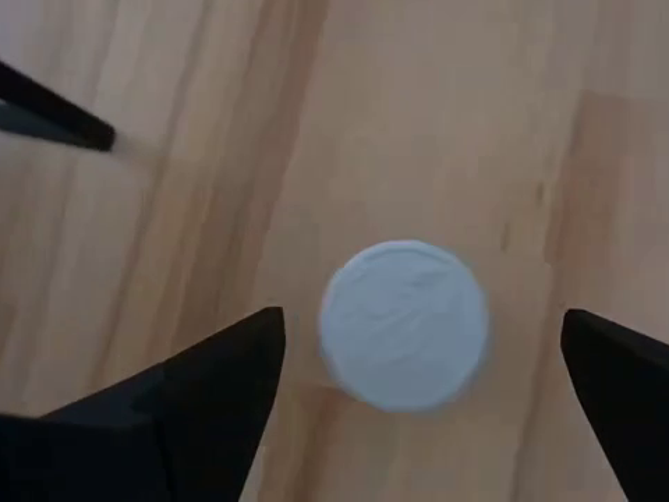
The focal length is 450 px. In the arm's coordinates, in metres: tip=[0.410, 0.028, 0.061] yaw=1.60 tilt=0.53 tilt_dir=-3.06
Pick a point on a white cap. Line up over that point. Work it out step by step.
White cap: at (403, 324)
Spot straight below the gripper: (433, 334)
Offset right in the image ≈ -0.007 m
Offset up in the image ≈ 0.001 m
Image right, in the arm's axes = (cos(yaw), sin(yaw)) = (cos(1.60), sin(1.60)) = (-0.029, 1.000)
Image up, in the arm's axes = (-sin(yaw), cos(yaw)) = (-1.000, -0.029)
Move = offset right * image right + offset up * image up = -0.007 * (-0.029, 1.000) + 0.001 * (-1.000, -0.029) = (-0.001, -0.007) m
New position = tip + move = (0.410, 0.028) + (-0.001, -0.007) = (0.409, 0.021) m
Distance to move = sqrt((-0.001)^2 + (-0.007)^2) = 0.007 m
Lined up before moving (within 0.02 m)? 0.007 < 0.02, so yes
